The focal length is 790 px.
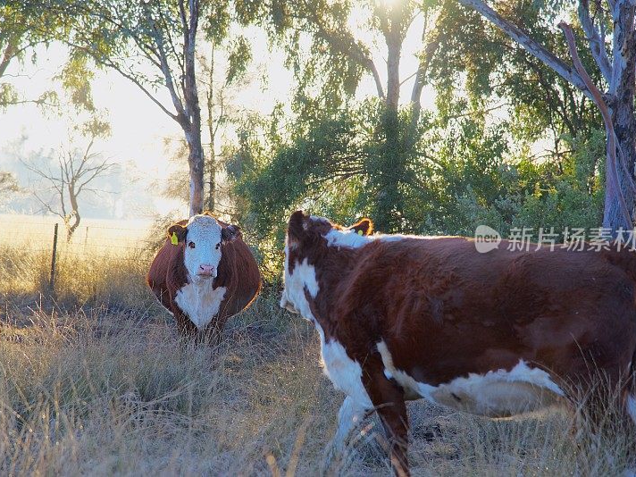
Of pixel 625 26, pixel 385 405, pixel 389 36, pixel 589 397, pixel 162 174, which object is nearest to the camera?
pixel 589 397

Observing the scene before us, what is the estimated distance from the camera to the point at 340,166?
1348 centimetres

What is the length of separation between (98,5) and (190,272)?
866 centimetres

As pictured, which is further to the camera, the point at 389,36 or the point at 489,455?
the point at 389,36

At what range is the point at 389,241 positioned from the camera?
511 centimetres

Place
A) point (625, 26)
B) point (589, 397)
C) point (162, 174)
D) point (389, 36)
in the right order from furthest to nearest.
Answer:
point (162, 174) > point (389, 36) > point (625, 26) > point (589, 397)

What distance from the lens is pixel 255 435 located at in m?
4.98

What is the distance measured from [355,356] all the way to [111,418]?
5.73 ft

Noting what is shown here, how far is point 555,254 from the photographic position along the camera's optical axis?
429 centimetres

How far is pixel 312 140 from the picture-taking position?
13.2 meters

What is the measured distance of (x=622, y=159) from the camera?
843 centimetres

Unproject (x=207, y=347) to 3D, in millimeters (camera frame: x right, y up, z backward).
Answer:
(-1185, -1165, -8457)

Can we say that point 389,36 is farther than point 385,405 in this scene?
Yes

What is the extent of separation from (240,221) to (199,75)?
7.57 metres

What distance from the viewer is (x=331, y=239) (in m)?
5.47

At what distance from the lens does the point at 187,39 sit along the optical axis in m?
15.5

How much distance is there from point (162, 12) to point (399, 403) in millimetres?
12685

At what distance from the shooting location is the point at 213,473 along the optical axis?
440 centimetres

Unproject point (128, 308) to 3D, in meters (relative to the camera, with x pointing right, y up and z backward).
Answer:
(-3.13, -1.16, -12.97)

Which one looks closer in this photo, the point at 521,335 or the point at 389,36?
the point at 521,335

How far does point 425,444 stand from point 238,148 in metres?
13.2

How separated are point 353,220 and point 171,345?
6.02 metres

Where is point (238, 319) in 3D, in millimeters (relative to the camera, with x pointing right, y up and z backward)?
(-1207, -1234, -12027)
